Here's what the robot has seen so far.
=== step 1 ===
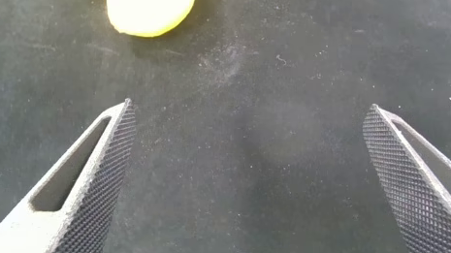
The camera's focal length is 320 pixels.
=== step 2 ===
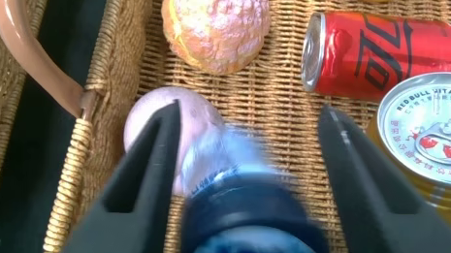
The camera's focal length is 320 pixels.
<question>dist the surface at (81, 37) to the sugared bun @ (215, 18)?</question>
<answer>about 12.8 cm</answer>
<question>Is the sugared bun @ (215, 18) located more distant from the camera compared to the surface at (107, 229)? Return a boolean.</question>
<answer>true</answer>
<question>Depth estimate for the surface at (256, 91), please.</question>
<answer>about 24.3 cm</answer>
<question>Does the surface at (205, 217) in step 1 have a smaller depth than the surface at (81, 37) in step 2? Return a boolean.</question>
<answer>true</answer>
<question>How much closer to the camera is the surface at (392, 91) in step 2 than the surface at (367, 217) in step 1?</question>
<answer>5.7 cm</answer>
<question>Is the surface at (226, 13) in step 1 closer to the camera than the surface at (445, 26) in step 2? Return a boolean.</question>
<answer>false</answer>
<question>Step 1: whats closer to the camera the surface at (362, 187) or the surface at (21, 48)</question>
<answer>the surface at (362, 187)</answer>
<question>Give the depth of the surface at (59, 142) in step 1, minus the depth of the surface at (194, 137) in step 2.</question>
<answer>5.5 cm</answer>
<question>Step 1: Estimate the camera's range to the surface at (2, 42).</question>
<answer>about 27.2 cm</answer>
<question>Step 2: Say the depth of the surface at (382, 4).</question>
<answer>about 26.2 cm</answer>
